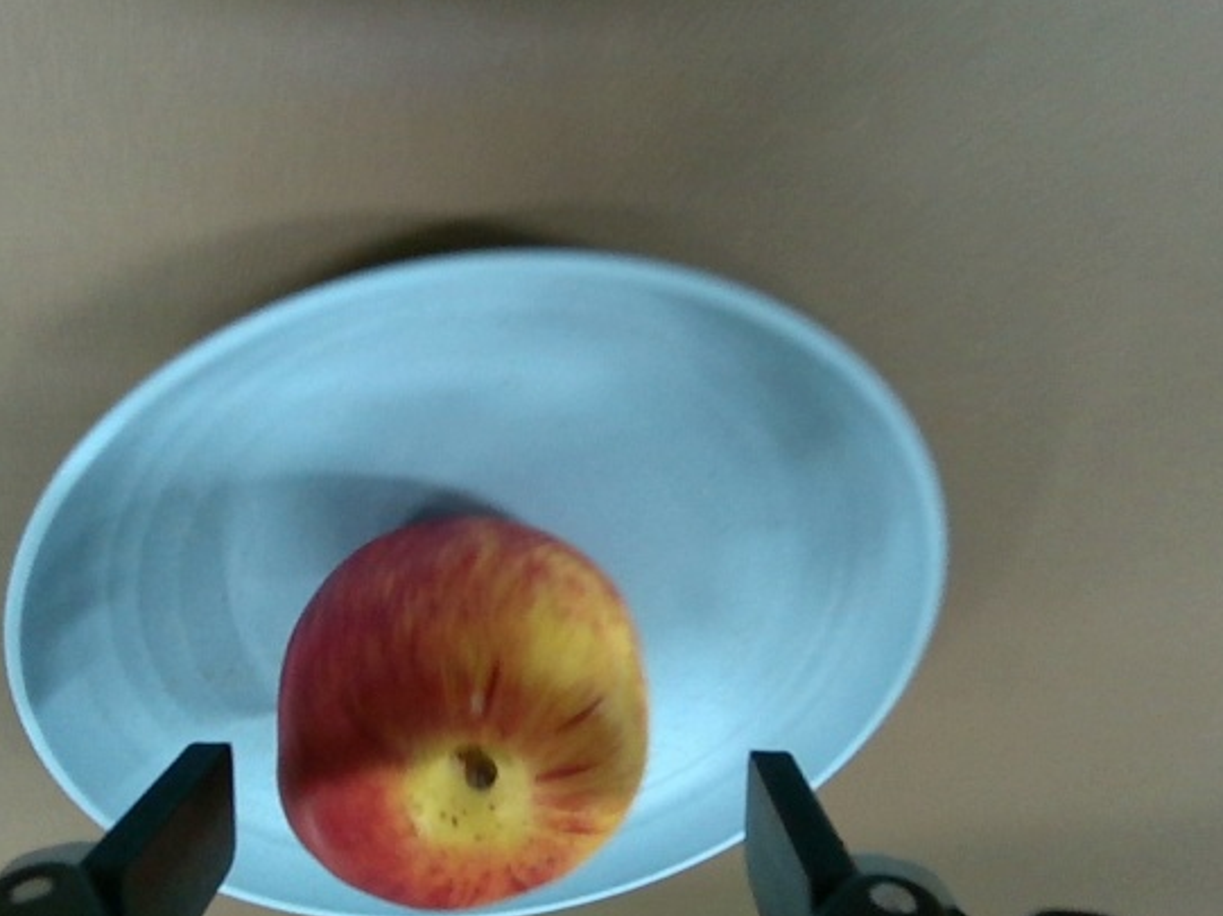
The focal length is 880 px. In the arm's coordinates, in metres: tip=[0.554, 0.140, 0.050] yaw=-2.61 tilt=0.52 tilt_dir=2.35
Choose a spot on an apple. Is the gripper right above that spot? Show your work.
Apple: at (460, 713)
Going straight down, the gripper lands at: (492, 802)
Offset right in the image ≈ -0.004 m
Offset up in the image ≈ 0.031 m
Image right, in the arm's axes = (cos(yaw), sin(yaw)) = (cos(-2.61), sin(-2.61)) = (-0.862, -0.507)
Image up, in the arm's axes = (-sin(yaw), cos(yaw)) = (0.507, -0.862)
Move = offset right · image right + offset up · image up = -0.004 · (-0.862, -0.507) + 0.031 · (0.507, -0.862) = (0.019, -0.025) m
Target = tip + move = (0.554, 0.140) + (0.019, -0.025) = (0.573, 0.115) m
Length of the move = √(0.019² + (-0.025)²) = 0.031 m
Lined up (within 0.02 m)? 0.031 ≥ 0.02, so no
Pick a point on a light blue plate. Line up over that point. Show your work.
Light blue plate: at (767, 462)
Going straight down, the gripper lands at: (492, 802)
Offset right in the image ≈ 0.067 m
Offset up in the image ≈ 0.038 m
Image right, in the arm's axes = (cos(yaw), sin(yaw)) = (cos(-2.61), sin(-2.61)) = (-0.862, -0.507)
Image up, in the arm's axes = (-sin(yaw), cos(yaw)) = (0.507, -0.862)
Move = offset right · image right + offset up · image up = 0.067 · (-0.862, -0.507) + 0.038 · (0.507, -0.862) = (-0.038, -0.067) m
Target = tip + move = (0.554, 0.140) + (-0.038, -0.067) = (0.516, 0.073) m
Length of the move = √((-0.038)² + (-0.067)²) = 0.077 m
Lined up to begin with (within 0.02 m)? 0.077 ≥ 0.02, so no
